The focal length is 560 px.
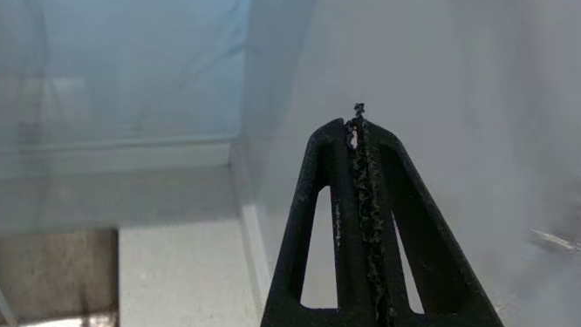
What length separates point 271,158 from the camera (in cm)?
65.8

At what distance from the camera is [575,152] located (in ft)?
0.756

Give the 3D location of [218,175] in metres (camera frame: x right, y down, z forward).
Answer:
(-0.110, 0.019, 0.871)

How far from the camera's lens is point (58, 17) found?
2.289 feet

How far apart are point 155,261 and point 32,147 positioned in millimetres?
251

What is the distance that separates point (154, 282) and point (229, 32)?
0.345m

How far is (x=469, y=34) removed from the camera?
28.8 centimetres

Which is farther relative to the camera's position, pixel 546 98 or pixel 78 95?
pixel 78 95

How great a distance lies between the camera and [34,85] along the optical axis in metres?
0.751

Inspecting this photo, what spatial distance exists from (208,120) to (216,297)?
26.5 cm

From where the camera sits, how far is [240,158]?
84.2cm

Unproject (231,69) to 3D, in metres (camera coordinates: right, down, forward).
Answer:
(-0.082, -0.132, 0.792)

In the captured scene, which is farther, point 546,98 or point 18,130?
point 18,130

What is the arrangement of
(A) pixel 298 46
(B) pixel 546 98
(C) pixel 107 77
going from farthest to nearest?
(C) pixel 107 77 → (A) pixel 298 46 → (B) pixel 546 98

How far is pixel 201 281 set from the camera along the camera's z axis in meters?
0.740

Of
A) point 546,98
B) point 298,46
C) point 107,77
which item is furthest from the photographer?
point 107,77

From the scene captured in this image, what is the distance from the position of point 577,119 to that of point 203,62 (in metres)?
0.611

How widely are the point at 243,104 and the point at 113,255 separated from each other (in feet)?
0.928

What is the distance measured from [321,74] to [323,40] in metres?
0.029

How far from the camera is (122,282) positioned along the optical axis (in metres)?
0.731

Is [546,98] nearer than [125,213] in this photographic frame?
Yes

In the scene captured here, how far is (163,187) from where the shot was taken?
83.9 centimetres

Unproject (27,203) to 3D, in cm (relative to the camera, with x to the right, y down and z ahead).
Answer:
(-37.0, 5.7, 79.7)
